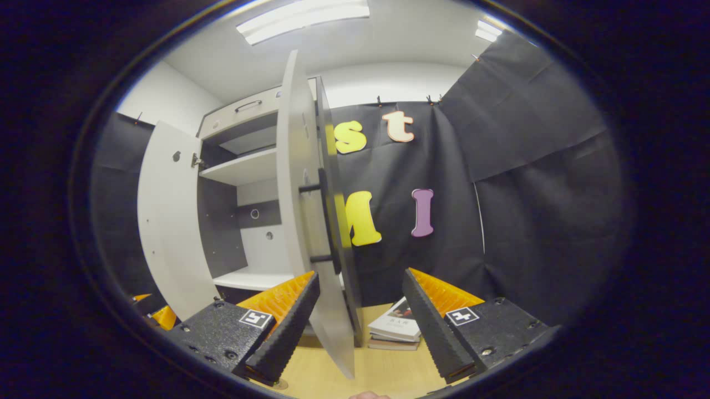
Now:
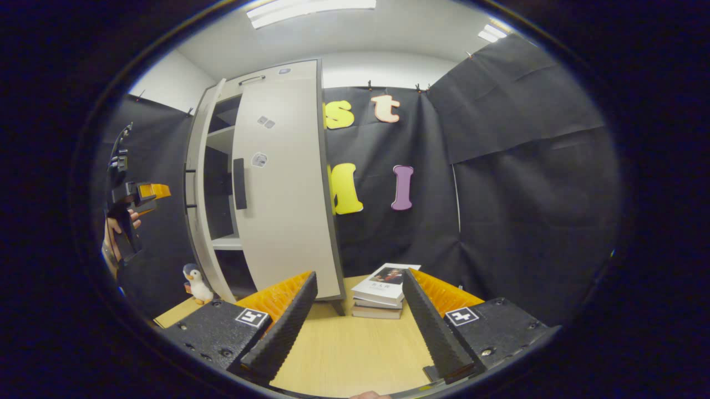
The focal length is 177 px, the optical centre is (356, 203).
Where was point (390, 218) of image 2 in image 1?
[411, 246]
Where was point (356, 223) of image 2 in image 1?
[374, 253]
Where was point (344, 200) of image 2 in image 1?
[360, 231]
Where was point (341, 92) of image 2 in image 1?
[350, 111]
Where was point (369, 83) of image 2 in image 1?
[378, 99]
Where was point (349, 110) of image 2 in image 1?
[360, 131]
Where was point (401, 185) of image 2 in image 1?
[421, 211]
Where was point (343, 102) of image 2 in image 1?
[353, 123]
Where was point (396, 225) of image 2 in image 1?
[418, 253]
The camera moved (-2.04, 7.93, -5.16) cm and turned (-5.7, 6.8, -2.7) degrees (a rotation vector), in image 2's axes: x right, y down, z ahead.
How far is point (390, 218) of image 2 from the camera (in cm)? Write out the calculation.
Same point in image 1: (411, 246)
Lens distortion: too large to triangulate
Depth ≈ 99.1 cm
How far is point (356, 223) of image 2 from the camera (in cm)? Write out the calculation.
Same point in image 1: (374, 253)
Lens distortion: too large to triangulate
Depth ≈ 96.3 cm
